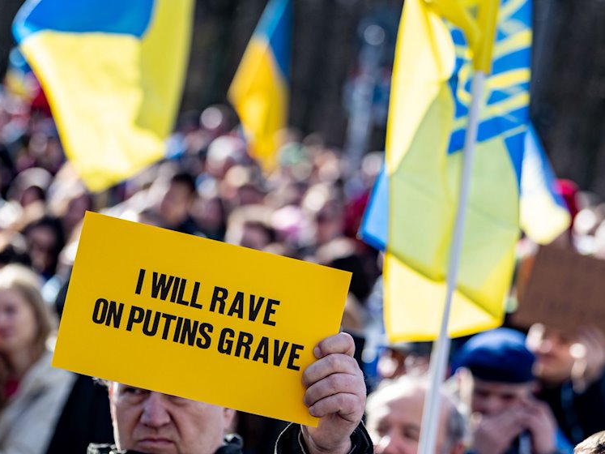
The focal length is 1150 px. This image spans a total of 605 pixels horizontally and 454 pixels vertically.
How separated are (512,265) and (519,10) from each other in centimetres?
97

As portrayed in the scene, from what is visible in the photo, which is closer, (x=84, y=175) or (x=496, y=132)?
(x=496, y=132)

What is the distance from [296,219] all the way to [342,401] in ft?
26.9

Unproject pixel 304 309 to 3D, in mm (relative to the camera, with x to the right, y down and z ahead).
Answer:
(3, 176, 2467)

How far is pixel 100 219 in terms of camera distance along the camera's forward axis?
97.6 inches

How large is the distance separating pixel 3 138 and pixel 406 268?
10045mm

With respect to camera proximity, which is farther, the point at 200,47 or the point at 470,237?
the point at 200,47

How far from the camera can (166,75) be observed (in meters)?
6.29

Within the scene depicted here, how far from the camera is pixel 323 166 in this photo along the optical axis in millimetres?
15673

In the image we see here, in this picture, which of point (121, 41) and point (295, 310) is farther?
point (121, 41)

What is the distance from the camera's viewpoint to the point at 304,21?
3970cm

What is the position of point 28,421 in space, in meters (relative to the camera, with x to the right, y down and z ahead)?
(-1.08, 0.77, 4.51)

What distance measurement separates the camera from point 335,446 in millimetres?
2381

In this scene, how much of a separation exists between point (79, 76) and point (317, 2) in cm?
3495

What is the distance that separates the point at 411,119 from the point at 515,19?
64cm

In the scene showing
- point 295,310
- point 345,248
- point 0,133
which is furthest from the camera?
point 0,133

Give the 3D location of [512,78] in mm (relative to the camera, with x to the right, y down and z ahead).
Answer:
(769, -545, 4243)

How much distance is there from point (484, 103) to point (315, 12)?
36305 millimetres

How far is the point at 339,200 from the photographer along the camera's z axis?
1112 cm

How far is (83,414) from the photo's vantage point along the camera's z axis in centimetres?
423

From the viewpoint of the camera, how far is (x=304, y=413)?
7.85 feet

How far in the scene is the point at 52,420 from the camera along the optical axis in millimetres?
4524

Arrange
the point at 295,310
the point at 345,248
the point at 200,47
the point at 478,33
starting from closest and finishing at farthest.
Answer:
1. the point at 295,310
2. the point at 478,33
3. the point at 345,248
4. the point at 200,47
